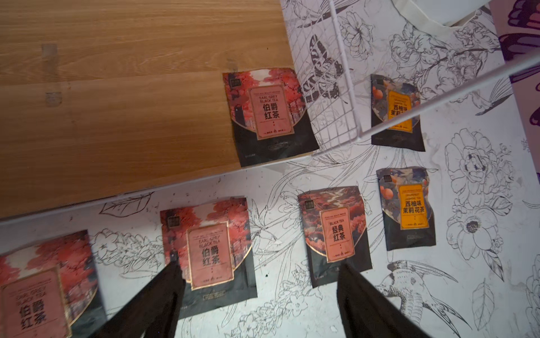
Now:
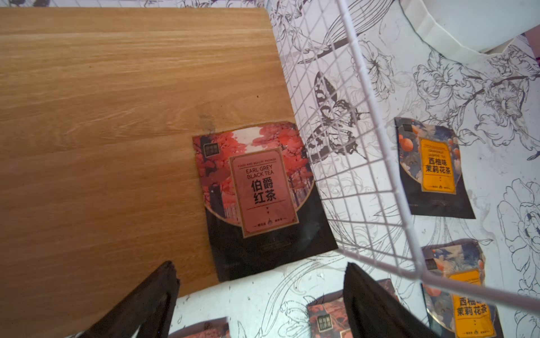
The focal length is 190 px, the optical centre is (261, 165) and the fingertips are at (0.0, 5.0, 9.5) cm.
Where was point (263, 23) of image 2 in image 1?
out of view
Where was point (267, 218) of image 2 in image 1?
[273, 129]
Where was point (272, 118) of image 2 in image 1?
[277, 64]
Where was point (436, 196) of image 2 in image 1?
[397, 133]
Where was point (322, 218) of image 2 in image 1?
[310, 133]
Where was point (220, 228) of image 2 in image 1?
[242, 132]
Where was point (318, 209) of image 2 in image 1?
[307, 127]
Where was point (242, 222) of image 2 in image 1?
[257, 130]
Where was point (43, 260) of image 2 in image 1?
[134, 142]
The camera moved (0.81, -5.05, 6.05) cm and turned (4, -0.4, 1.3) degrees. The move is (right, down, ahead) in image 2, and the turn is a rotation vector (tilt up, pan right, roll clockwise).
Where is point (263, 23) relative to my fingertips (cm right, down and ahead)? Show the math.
In image 1: out of view, so can't triangulate
Depth by eye ≈ 15.7 cm
Right of the camera ≈ 0.2 cm
Down from the camera ≈ -11.0 cm
Offset = (right, down, depth) - fingertips = (0.2, -11.0, 15.7) - (0.0, 5.0, 9.5) = (0.2, -16.0, 6.2) cm
Would closing now pinch that exact spot? no
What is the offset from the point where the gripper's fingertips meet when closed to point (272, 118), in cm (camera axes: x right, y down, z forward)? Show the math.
In image 1: (277, 64)
Lens distortion: small, but non-square pixels can throw off triangulation
Depth by eye ≈ 14.1 cm
Right of the camera ≈ 0.8 cm
Down from the camera ≈ -3.3 cm
Offset = (right, down, depth) - fingertips = (0.8, -3.3, 14.1) - (0.0, 5.0, 9.5) = (0.8, -8.3, 4.6) cm
Would closing now pinch that exact spot? no
